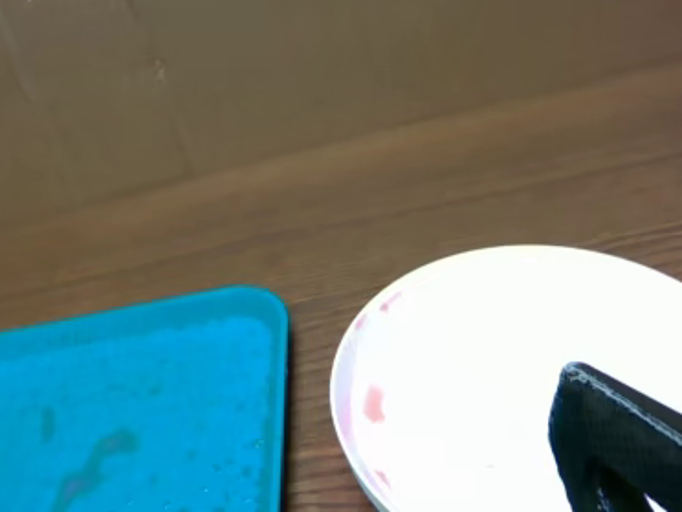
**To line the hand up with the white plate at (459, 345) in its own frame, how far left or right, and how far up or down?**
right 103 mm, down 141 mm

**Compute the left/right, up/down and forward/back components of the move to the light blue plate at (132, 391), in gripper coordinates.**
left 84 mm, down 204 mm, forward 211 mm

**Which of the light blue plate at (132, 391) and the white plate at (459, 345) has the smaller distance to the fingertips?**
the white plate

